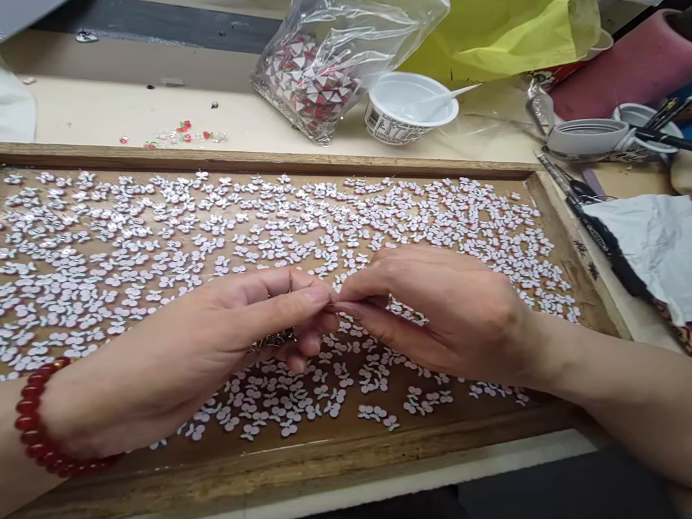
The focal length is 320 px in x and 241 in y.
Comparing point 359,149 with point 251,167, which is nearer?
point 251,167

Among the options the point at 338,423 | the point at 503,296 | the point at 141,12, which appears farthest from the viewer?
the point at 141,12

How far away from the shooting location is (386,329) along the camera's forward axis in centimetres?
16.4

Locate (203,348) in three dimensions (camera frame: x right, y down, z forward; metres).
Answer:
(-0.055, 0.044, 0.125)

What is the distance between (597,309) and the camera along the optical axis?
11.62 inches

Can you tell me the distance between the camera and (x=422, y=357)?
0.165 m

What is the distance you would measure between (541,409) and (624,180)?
1.087 feet

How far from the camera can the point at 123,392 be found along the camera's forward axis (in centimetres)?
11.4

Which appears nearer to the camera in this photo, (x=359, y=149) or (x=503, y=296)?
(x=503, y=296)

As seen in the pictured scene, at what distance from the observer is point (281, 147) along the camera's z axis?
0.270 m

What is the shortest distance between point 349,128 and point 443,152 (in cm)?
10.5

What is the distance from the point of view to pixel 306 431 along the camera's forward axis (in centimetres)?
21.3

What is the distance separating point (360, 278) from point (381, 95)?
0.874 feet

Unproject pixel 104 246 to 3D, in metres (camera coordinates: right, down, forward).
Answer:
(-0.165, -0.012, 0.203)

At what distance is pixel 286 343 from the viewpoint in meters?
0.195

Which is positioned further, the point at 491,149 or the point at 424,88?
the point at 491,149

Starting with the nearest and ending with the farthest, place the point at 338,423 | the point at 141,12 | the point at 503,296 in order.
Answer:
the point at 503,296
the point at 338,423
the point at 141,12

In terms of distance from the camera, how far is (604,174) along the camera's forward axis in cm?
36.4

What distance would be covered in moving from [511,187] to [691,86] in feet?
0.854

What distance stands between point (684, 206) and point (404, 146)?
299mm

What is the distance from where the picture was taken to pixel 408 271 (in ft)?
0.463

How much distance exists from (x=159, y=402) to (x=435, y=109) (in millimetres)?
351

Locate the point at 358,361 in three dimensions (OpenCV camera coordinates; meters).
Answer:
(0.007, 0.089, 0.232)
